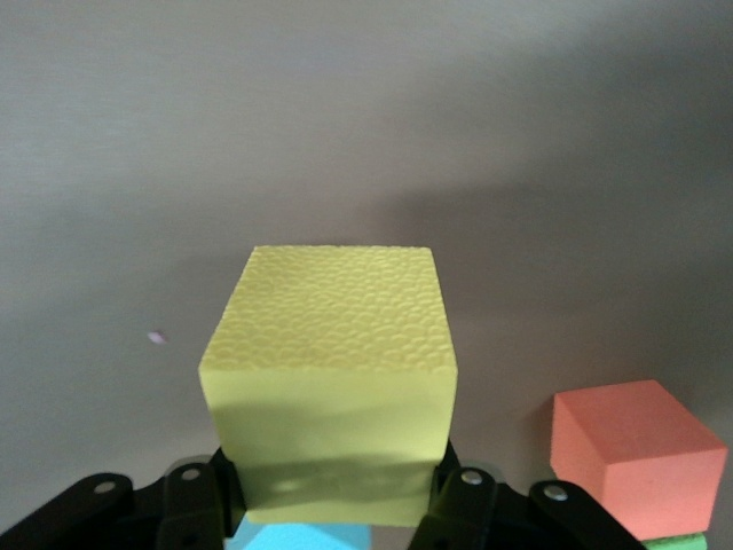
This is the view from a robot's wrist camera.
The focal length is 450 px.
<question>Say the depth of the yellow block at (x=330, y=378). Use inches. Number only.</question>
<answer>4.1</answer>
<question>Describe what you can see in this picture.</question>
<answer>My black gripper fingers are at either side of a yellow block with a bumpy top, with a red block on top of something green to the right, a bit of something blue at the bottom edge, and a plain grey surface behind.</answer>
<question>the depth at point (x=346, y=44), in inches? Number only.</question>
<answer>7.6</answer>
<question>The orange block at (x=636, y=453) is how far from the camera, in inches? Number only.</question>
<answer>8.6</answer>
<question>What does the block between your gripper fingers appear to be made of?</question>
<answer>Foam</answer>
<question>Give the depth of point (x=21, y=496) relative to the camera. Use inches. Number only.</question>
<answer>11.2</answer>
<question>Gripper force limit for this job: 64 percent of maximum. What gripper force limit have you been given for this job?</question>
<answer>64 percent of maximum</answer>
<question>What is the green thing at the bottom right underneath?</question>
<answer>The red block</answer>
